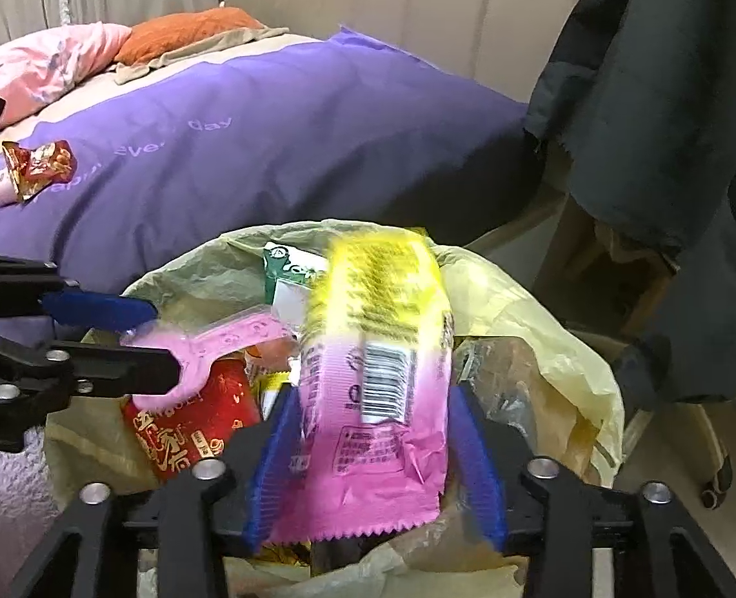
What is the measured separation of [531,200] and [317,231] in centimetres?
48.5

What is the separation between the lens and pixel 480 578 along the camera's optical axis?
0.364 ft

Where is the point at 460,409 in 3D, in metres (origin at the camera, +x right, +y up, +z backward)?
(0.026, -0.031, -0.106)

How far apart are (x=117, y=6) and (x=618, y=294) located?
2.61 meters

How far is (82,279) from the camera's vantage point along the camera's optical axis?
248 mm

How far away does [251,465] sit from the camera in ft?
0.27

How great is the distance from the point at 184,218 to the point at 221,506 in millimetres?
276

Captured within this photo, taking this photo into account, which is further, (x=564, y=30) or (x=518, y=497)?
(x=564, y=30)

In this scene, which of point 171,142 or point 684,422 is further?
point 684,422

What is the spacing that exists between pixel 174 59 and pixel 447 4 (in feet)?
2.12

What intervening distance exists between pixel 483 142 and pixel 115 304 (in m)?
0.41

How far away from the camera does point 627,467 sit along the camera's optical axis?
23.40 inches

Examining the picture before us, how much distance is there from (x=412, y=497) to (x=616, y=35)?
0.50 m

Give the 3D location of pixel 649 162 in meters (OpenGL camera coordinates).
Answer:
(0.272, 0.131, -0.298)

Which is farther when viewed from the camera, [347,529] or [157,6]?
[157,6]

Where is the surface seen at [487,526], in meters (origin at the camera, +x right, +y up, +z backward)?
(0.024, -0.047, -0.070)

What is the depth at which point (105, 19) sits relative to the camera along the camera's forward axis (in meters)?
1.38

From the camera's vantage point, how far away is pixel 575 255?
3.171 ft

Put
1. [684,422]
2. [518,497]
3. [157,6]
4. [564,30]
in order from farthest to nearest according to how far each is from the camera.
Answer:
[157,6] → [684,422] → [564,30] → [518,497]

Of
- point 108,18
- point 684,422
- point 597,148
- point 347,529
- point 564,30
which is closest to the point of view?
point 347,529

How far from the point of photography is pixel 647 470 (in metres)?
0.58

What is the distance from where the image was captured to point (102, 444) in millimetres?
146

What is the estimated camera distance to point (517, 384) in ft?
0.43
